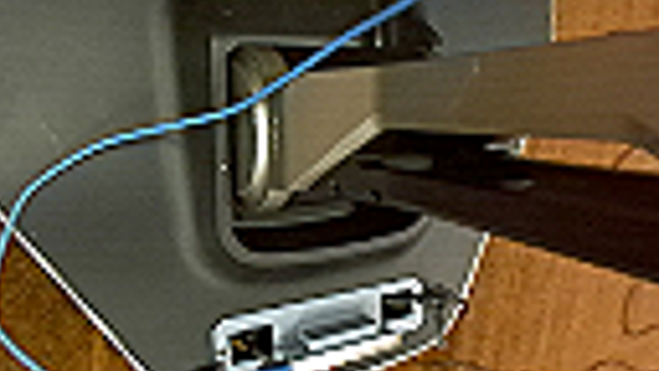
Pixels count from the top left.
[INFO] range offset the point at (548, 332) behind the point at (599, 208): 100.8 cm
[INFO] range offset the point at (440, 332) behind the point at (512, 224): 31.5 cm
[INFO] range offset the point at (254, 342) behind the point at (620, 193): 16.6 cm
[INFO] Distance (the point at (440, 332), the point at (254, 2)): 37.3 cm
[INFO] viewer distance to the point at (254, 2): 40.5 cm
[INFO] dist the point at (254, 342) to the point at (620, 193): 29.2 cm
